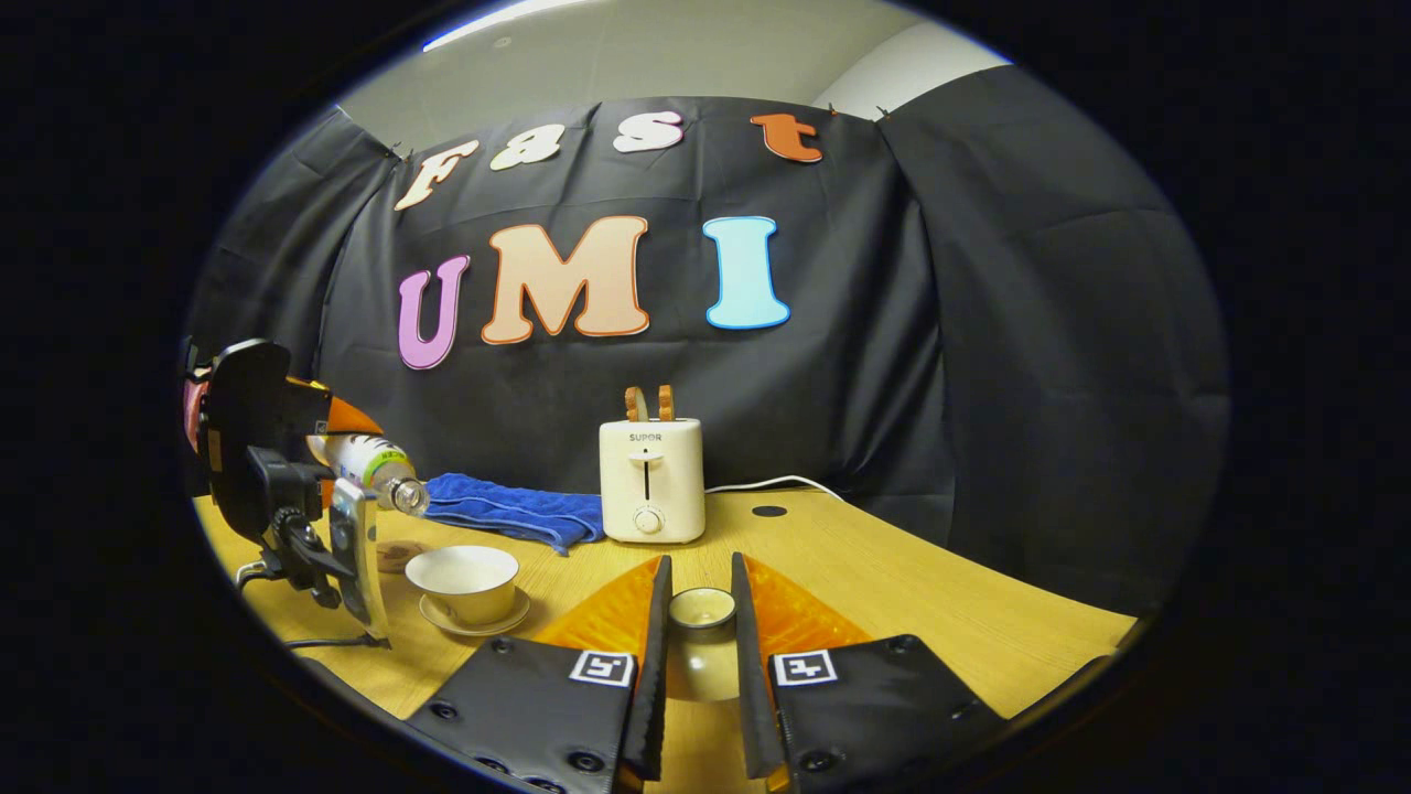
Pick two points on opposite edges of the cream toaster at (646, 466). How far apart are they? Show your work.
Physical size ≈ 13.1 cm
Opposite edges: (599, 468), (702, 464)
Apparent size = √((702 − 599)² + (468 − 464)²) = 103 px
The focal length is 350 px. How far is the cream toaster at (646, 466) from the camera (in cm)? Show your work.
Distance = focal length × physical size / apparent size = 350 × 13.1 / 103 = 44.5 cm
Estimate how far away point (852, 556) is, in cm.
34.5
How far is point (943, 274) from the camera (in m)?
0.606
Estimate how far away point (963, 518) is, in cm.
53.8
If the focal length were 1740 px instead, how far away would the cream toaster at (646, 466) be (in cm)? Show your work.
Distance = focal length × physical size / apparent size = 1740 × 13.1 / 103 = 221.3 cm
